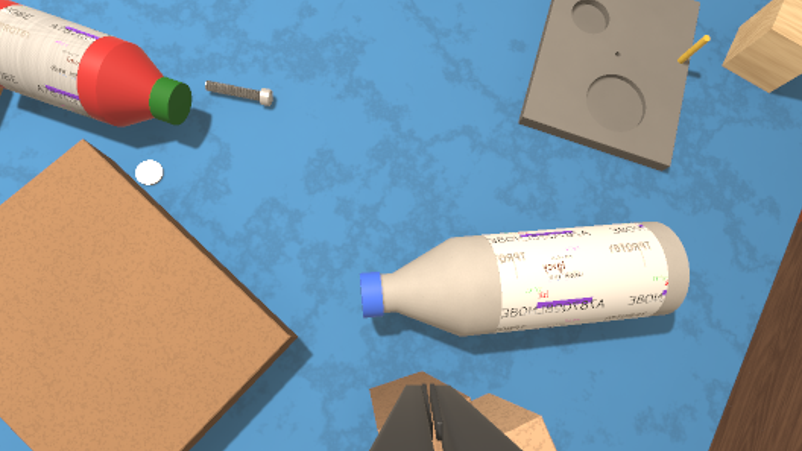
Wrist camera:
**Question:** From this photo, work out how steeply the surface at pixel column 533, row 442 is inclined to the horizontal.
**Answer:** approx. 0 deg

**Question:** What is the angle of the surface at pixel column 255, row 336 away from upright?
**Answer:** approx. 90 deg

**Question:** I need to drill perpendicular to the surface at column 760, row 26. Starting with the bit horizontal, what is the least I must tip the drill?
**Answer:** approx. 0 deg

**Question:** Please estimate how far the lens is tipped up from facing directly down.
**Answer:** approx. 15 deg

